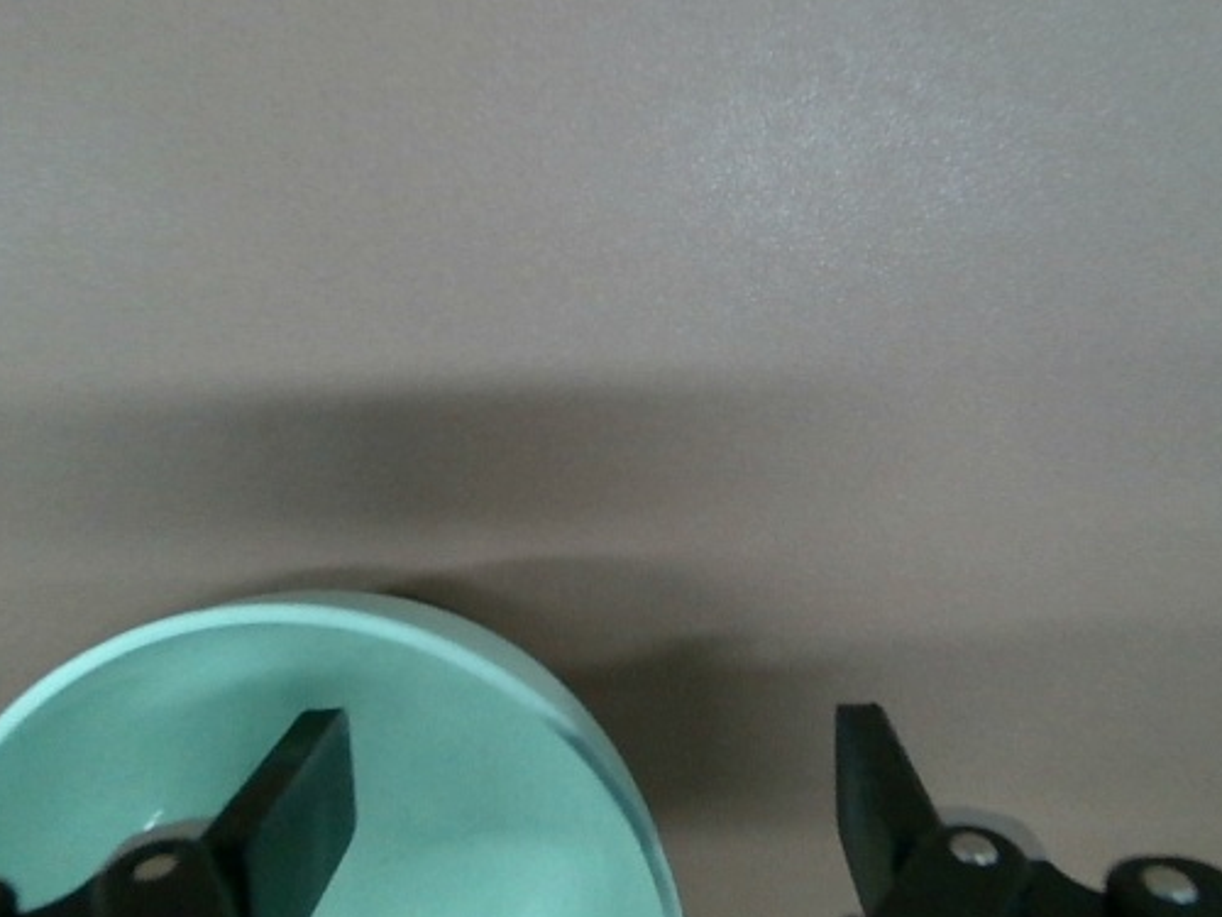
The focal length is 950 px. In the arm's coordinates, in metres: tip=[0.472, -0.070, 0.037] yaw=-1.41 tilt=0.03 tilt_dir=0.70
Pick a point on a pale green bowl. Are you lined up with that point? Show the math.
Pale green bowl: at (502, 849)
Going straight down, the gripper lands at: (598, 716)
Error right in the image: about -0.024 m
Error up in the image: about -0.043 m
Image right, in the arm's axes = (cos(yaw), sin(yaw)) = (cos(-1.41), sin(-1.41)) = (0.160, -0.987)
Image up, in the arm's axes = (-sin(yaw), cos(yaw)) = (0.987, 0.160)
Move = error right * image right + error up * image up = -0.024 * (0.160, -0.987) + (-0.043) * (0.987, 0.160) = (-0.046, 0.017) m
Target = tip + move = (0.472, -0.070) + (-0.046, 0.017) = (0.426, -0.053) m
Length of the move = sqrt((-0.046)^2 + 0.017^2) = 0.049 m
Lined up (within 0.02 m)? 0.049 >= 0.02, so no
